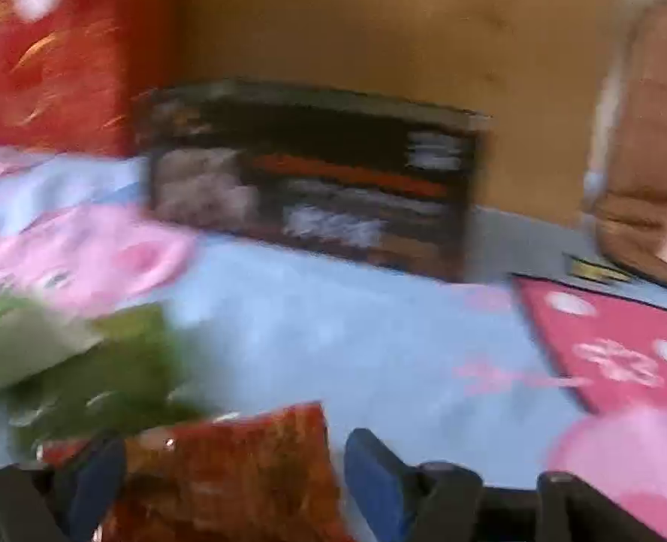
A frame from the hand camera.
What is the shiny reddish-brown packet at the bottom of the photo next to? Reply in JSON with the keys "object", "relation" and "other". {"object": "reddish-brown packet", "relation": "next to", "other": "green packet"}
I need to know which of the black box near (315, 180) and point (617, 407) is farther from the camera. black box near (315, 180)
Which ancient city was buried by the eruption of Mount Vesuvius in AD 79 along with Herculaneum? Pompeii
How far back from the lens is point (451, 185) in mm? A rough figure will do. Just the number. 276
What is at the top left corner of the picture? a red item with gold-coloured markings
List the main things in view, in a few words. dark box, reddish-brown packet, green packet, red item, brown item, patterned cloth, gripper fingers
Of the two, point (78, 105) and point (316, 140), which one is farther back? point (78, 105)
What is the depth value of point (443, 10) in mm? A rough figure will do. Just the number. 436
